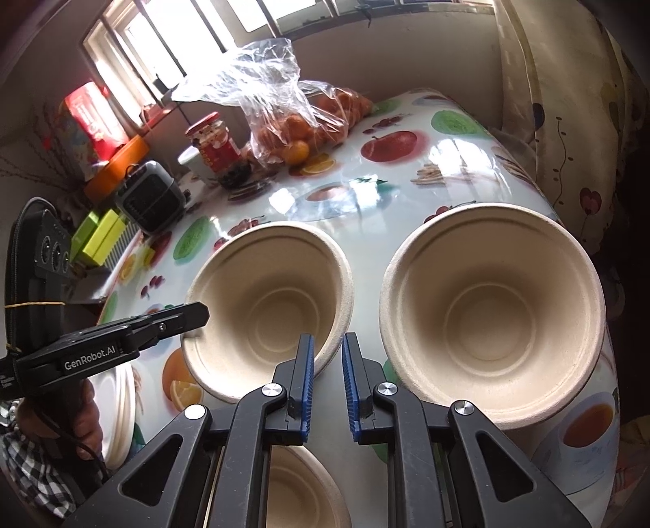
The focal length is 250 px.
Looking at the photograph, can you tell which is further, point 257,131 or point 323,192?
point 257,131

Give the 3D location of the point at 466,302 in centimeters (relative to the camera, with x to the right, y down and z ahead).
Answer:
(9.7, 1.8, 15.1)

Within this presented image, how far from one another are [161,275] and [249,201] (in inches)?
7.18

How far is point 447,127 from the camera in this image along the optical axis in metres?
0.270

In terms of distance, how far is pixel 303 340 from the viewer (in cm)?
11.2

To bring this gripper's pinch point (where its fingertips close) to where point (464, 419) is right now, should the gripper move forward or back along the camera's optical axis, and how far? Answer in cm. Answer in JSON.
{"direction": "back", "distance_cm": 7.0}

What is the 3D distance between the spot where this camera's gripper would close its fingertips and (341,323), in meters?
0.014

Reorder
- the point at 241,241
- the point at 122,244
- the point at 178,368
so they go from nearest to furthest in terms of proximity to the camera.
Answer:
the point at 241,241, the point at 178,368, the point at 122,244

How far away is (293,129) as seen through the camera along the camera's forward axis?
0.324 meters

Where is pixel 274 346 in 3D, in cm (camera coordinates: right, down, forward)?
(-3.9, 5.5, 18.8)

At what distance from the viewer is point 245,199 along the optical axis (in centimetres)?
35.6

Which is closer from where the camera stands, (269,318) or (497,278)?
(497,278)

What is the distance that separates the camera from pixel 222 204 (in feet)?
1.255

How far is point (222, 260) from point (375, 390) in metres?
0.163

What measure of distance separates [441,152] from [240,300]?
0.273 meters

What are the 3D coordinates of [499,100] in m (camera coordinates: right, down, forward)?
(0.415, -0.418, 0.371)

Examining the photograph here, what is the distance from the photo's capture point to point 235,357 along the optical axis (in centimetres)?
17.8

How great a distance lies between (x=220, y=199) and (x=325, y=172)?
19.9 cm

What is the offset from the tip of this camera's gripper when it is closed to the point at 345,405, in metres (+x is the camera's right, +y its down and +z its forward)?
(0.013, 0.049, 0.022)

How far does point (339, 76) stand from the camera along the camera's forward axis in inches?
16.68

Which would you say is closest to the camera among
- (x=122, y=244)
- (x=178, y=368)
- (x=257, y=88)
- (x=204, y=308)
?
(x=204, y=308)

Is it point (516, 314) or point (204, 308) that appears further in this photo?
point (204, 308)

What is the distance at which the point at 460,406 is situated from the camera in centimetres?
6.5

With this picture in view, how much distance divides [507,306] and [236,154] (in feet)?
1.398

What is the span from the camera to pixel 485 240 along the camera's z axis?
138 mm

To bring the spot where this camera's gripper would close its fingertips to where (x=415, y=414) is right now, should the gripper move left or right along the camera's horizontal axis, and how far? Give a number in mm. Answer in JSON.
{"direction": "right", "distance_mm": 27}

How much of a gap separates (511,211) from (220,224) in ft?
1.152
